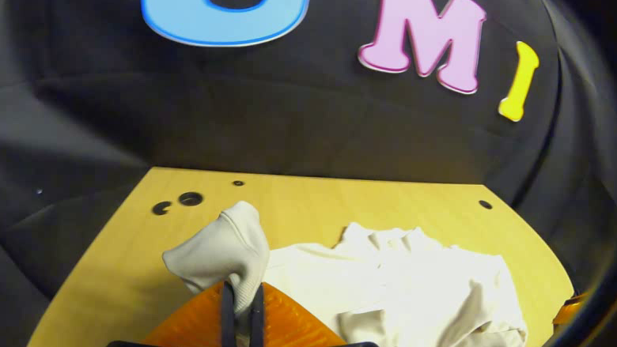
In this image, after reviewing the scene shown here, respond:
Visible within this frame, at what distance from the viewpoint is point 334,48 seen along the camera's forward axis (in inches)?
16.53

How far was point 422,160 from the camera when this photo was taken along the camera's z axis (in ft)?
2.091

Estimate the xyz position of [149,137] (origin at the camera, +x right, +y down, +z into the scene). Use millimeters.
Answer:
(-338, -90, 461)

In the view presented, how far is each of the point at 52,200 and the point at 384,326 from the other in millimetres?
712

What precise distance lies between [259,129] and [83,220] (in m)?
0.470

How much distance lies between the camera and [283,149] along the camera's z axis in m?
0.569

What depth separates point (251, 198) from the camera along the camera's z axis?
1.686 feet

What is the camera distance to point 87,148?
0.398 metres

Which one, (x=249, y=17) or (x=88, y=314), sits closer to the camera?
(x=88, y=314)

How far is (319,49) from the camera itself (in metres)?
0.416

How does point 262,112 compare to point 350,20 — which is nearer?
point 350,20

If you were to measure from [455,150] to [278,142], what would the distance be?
1.631ft

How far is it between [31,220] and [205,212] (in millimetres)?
466

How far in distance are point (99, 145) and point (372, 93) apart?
0.612 m

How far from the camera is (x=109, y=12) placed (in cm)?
25.0

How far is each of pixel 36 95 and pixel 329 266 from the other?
0.691 m

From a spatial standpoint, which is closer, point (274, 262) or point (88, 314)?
point (88, 314)

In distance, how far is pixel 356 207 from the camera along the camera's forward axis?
1.813ft

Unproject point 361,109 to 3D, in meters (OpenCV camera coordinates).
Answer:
(0.118, -0.153, 0.524)

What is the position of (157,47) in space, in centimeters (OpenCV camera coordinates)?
(-25.0, -26.2, 33.8)

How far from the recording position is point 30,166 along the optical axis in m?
0.297
